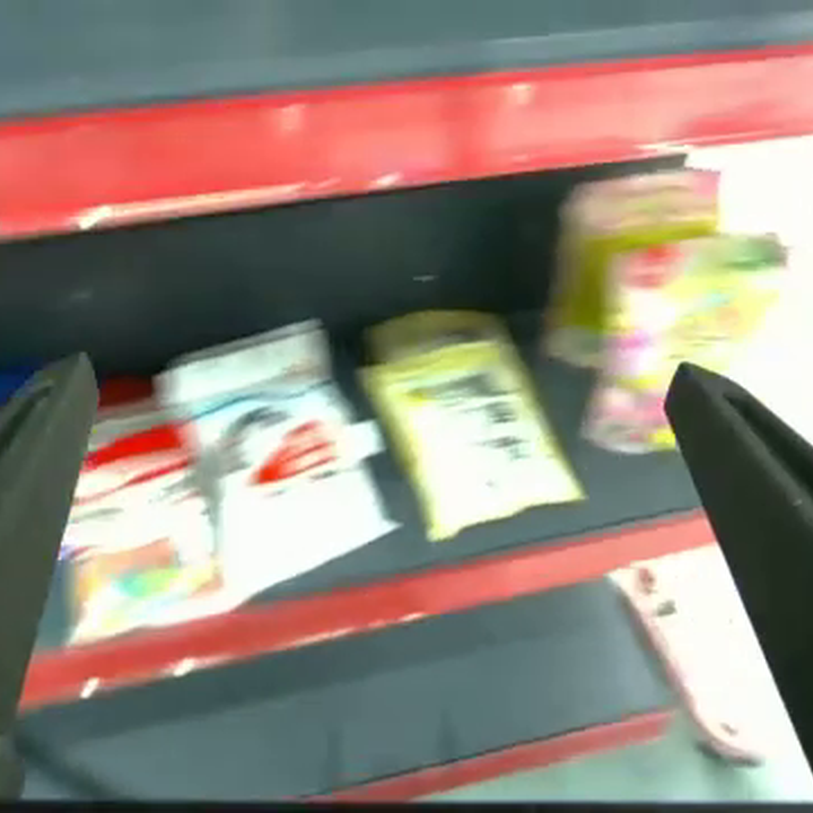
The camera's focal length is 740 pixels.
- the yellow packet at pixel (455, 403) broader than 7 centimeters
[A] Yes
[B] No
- [A]
